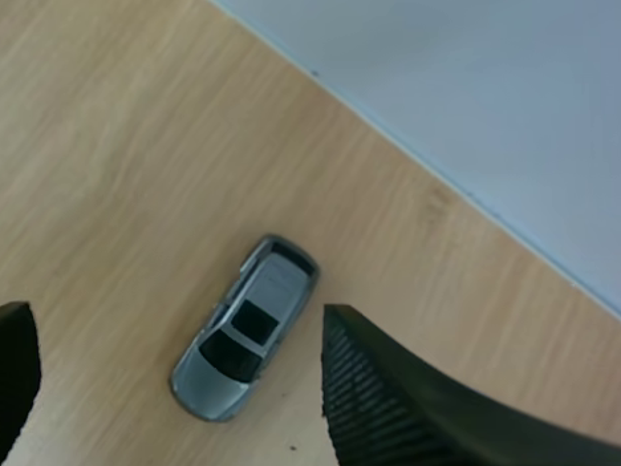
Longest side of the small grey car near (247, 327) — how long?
0.065 meters
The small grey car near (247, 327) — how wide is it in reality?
0.024 meters
